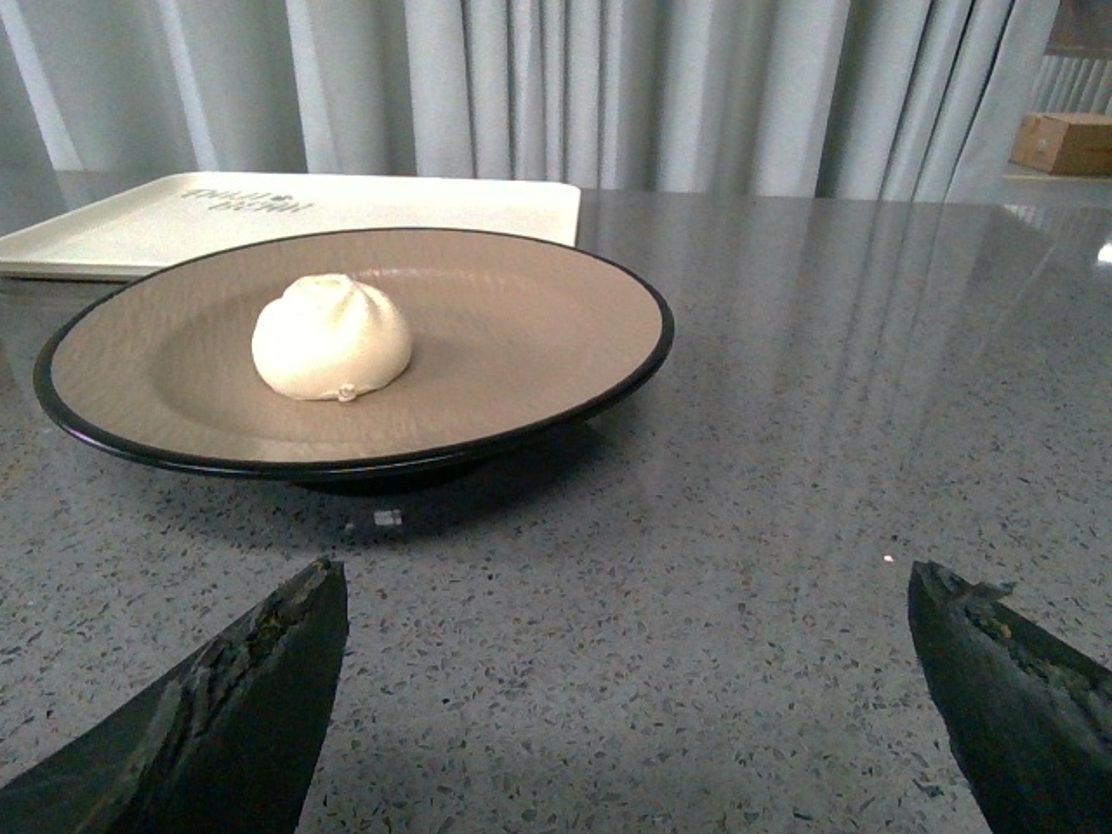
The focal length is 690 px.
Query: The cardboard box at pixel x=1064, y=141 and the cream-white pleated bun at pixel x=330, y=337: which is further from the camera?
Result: The cardboard box
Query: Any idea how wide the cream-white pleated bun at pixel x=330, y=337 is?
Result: Roughly 5.7 centimeters
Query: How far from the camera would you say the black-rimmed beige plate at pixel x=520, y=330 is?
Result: Roughly 30.6 centimeters
